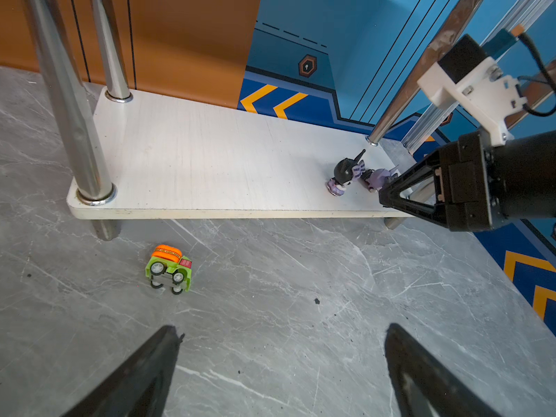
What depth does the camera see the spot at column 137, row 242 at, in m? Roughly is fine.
0.28 m
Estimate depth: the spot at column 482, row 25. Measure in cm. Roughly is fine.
55 cm
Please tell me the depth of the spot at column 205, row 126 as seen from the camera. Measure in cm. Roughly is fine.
34 cm
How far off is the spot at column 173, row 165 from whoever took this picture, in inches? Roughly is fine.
11 in
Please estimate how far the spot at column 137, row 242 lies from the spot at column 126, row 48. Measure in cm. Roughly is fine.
34 cm
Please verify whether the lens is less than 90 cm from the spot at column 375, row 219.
yes
